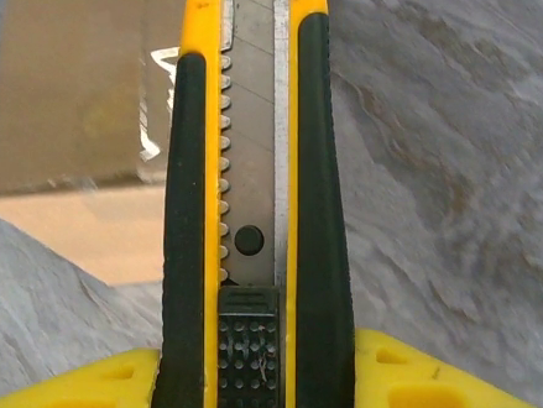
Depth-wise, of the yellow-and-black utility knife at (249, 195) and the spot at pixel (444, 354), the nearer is the yellow-and-black utility knife at (249, 195).
